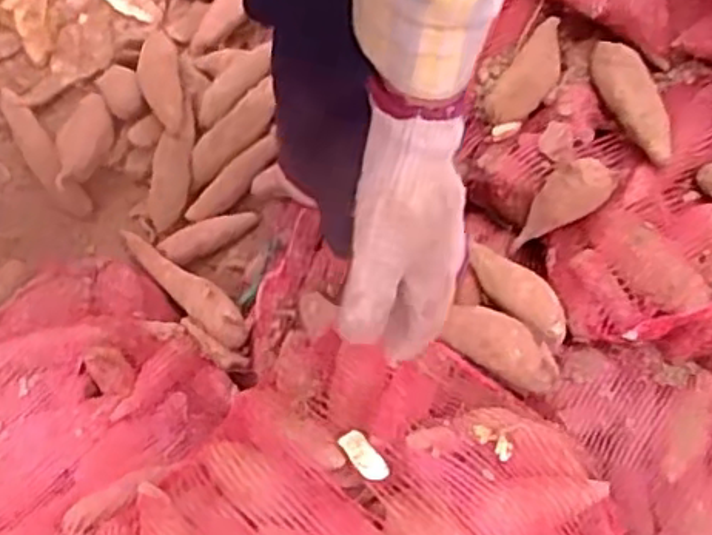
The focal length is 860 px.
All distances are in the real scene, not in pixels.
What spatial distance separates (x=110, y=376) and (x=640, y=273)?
51.0 cm

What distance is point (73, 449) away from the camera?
784mm

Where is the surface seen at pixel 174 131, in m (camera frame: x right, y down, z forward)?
(-0.215, -0.159, 1.037)

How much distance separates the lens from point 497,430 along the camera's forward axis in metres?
0.691

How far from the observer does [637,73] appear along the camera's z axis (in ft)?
2.916

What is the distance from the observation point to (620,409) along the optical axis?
2.662ft

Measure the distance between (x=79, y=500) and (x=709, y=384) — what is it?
598 millimetres

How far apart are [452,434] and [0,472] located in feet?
1.383

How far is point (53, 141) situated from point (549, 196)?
60.8 cm

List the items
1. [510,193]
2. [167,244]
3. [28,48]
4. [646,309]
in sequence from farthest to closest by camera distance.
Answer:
[28,48]
[167,244]
[510,193]
[646,309]

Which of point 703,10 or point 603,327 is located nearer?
point 603,327

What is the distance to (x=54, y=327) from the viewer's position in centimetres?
85.2

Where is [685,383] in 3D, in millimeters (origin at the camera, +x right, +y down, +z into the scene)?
(315, 111, 825)

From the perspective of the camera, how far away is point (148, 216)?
1.012 metres

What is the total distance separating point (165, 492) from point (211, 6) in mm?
647

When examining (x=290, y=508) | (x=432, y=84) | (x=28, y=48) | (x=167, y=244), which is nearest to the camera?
(x=432, y=84)

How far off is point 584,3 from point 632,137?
6.08 inches

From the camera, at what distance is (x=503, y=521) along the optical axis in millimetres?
657

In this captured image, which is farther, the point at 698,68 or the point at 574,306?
the point at 698,68

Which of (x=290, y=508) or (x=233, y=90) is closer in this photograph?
(x=290, y=508)

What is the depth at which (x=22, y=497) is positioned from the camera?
77.1cm

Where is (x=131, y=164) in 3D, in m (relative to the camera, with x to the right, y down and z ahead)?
(-0.265, -0.121, 1.029)

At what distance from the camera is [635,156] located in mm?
872
